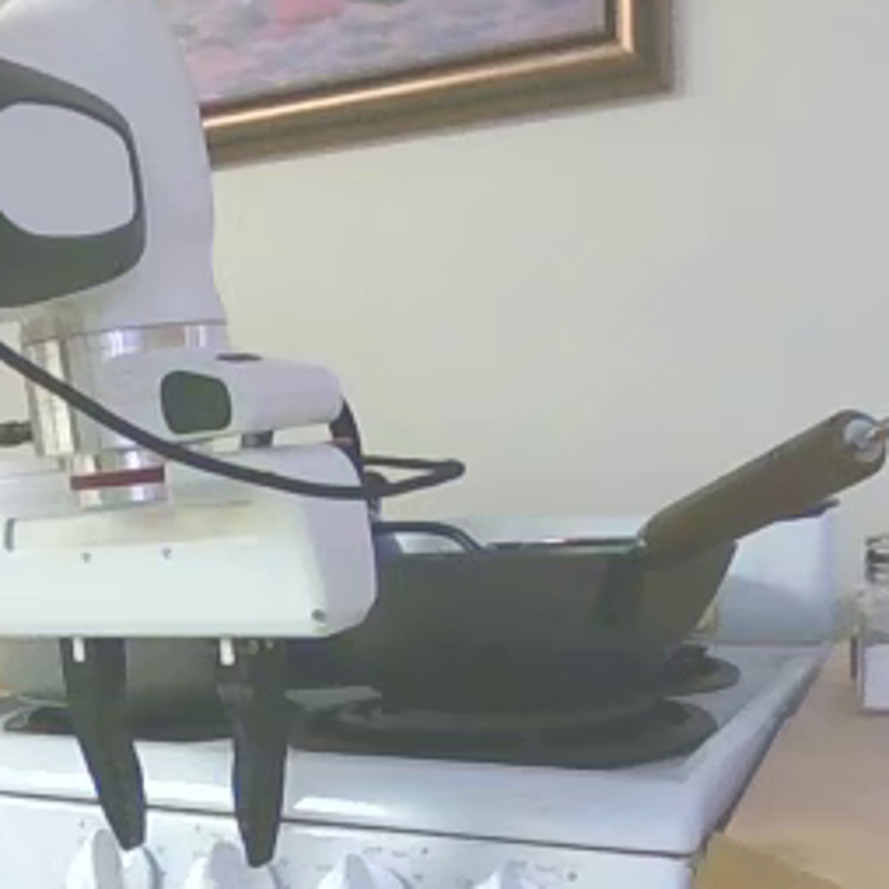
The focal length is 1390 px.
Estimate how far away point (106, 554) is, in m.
0.585
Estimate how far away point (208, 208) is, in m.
0.558
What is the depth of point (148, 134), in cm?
53.2
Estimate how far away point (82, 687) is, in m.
0.618
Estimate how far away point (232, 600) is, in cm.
54.9
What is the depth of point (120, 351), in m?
0.538
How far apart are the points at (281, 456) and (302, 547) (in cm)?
3.5
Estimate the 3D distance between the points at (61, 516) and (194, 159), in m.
0.158
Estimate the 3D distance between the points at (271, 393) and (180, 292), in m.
0.064
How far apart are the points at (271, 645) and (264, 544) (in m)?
0.046
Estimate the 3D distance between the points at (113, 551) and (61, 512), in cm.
3.5
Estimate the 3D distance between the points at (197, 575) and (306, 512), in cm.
6.3
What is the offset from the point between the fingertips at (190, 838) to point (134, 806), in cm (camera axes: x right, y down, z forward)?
-2.7, -1.1, 2.1
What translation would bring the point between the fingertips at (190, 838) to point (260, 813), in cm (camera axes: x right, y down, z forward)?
3.1, -1.5, -3.3
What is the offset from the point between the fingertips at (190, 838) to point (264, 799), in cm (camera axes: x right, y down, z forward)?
3.2, -2.1, -3.2
